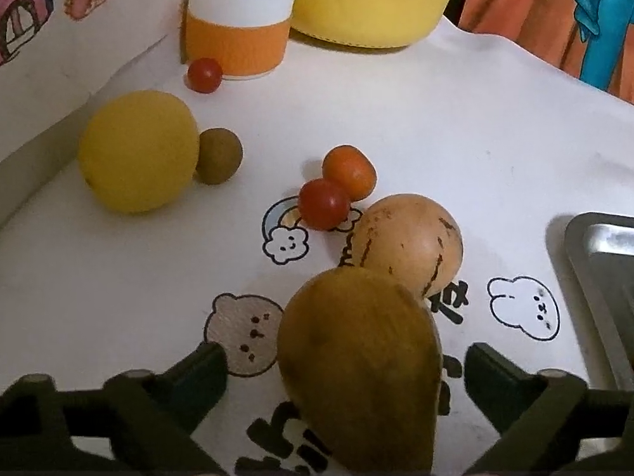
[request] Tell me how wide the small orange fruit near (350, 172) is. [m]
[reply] Approx. 0.029 m.
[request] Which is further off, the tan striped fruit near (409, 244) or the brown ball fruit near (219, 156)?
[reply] The brown ball fruit.
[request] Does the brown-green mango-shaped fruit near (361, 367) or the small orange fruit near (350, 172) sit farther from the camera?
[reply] The small orange fruit.
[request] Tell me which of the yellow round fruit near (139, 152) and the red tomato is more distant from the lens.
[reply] The red tomato.
